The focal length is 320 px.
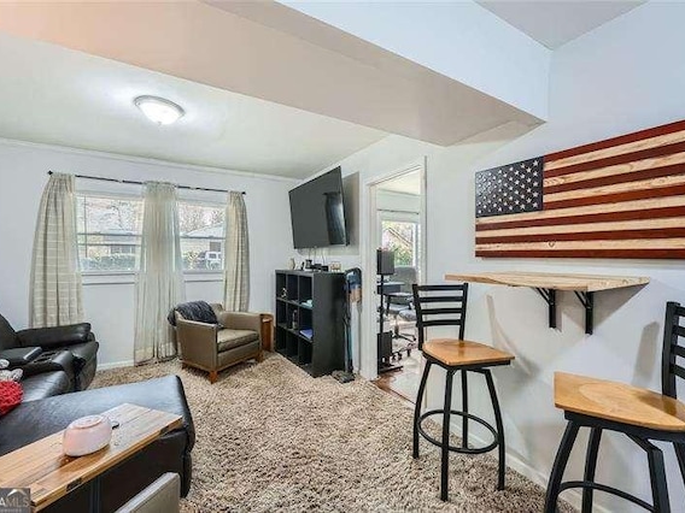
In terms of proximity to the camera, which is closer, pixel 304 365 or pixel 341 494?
pixel 341 494

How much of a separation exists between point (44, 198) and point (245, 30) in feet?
11.5

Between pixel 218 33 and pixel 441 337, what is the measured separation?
2.28m

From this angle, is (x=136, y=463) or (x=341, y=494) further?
(x=341, y=494)

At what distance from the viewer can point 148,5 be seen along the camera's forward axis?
3.52ft

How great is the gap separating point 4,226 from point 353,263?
3.63m

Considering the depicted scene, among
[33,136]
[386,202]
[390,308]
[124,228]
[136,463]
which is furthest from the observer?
[386,202]

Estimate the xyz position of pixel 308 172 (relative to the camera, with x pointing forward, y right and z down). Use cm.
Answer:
(449, -49, -118)

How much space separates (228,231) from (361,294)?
2.10 metres

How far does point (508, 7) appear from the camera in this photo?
4.85 feet

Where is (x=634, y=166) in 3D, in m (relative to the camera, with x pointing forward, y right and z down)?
(1.44, 1.31, -0.40)

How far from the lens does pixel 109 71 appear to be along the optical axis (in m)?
2.02

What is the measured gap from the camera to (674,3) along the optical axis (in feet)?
4.44

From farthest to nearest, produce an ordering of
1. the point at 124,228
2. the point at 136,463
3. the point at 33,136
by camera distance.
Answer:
the point at 124,228
the point at 33,136
the point at 136,463

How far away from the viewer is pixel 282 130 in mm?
2985

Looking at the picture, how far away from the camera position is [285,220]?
4793 mm

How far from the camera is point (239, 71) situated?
1.49m

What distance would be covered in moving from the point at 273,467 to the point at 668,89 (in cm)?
273

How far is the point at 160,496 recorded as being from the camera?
80 cm

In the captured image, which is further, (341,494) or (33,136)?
(33,136)

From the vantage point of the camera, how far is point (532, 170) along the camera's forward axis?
1.85 metres

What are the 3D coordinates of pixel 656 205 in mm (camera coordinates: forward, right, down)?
(1367, 1340, -219)

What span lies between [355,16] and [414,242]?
526 centimetres
